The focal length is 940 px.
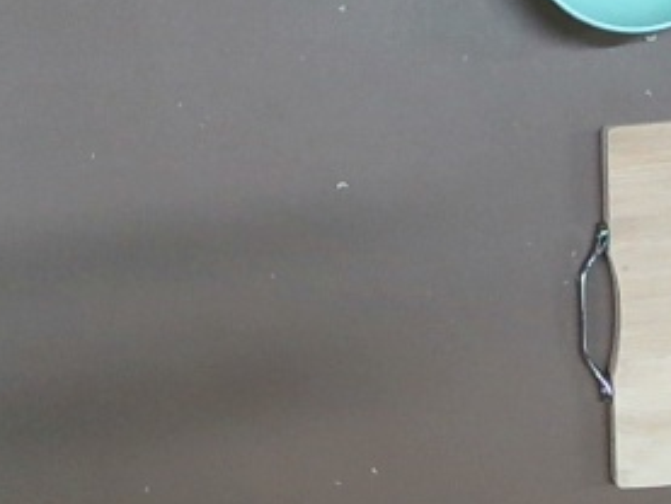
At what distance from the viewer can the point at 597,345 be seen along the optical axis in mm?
600

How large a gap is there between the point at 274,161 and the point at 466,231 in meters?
0.128

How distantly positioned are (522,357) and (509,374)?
0.045 feet

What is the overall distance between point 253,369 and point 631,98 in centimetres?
29.5

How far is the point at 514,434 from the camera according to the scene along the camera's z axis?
61.6 cm

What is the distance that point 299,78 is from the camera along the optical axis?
0.581m

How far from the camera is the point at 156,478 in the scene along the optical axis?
63.6 centimetres

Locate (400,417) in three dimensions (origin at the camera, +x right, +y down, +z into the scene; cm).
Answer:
(4.4, 11.0, 61.8)

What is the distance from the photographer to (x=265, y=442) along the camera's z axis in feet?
2.057

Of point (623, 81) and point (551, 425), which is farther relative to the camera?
point (551, 425)

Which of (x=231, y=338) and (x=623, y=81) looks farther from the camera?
(x=231, y=338)

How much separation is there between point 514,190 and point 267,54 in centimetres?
17.5

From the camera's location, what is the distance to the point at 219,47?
1.903 feet

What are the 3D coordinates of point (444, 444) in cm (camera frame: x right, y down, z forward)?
(7.3, 12.8, 62.0)

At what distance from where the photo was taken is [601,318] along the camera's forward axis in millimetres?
596

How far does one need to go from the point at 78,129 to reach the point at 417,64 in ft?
0.709

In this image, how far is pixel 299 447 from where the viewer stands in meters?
0.626

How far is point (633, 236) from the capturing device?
579mm

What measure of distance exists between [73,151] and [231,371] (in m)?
0.174

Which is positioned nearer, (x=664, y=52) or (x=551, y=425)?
(x=664, y=52)

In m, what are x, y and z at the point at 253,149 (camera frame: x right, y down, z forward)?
(-0.051, -0.064, 0.590)
